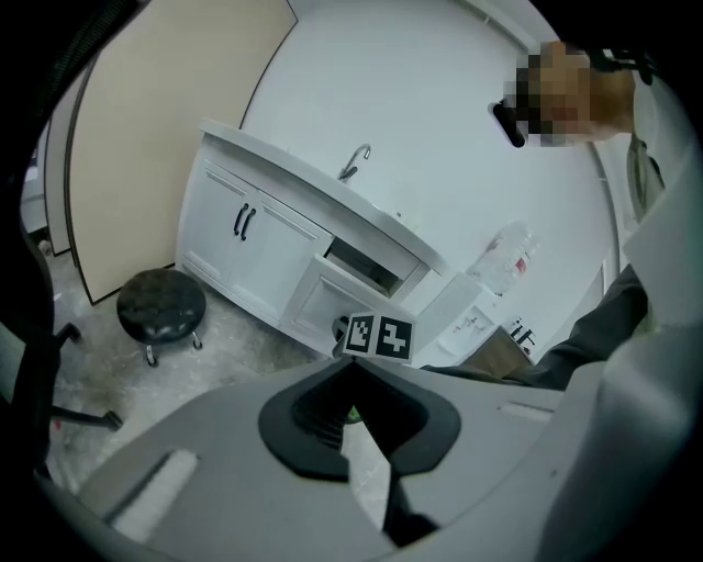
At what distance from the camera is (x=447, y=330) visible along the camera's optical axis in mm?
864

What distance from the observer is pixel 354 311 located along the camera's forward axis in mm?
377

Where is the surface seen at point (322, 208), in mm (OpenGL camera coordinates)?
(-85, 217, -472)

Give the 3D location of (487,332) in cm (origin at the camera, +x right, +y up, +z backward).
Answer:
(82.8, -31.8, -81.5)

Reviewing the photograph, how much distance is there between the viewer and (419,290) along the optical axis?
1067 millimetres

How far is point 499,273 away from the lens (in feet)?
2.518

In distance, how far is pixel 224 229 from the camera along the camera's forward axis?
1.692 feet

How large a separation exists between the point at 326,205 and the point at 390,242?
224 millimetres

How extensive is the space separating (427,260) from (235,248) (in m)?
0.672

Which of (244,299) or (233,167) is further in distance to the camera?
(244,299)

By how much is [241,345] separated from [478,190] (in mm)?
1535

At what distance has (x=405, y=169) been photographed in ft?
2.554

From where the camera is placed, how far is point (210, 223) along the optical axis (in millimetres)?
505

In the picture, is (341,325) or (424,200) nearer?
(341,325)

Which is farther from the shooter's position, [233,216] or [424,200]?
[424,200]

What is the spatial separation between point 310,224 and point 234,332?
25.48 inches

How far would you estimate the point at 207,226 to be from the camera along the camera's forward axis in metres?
0.510

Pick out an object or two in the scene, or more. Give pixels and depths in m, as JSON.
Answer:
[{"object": "faucet", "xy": [349, 170], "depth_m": 0.706}]
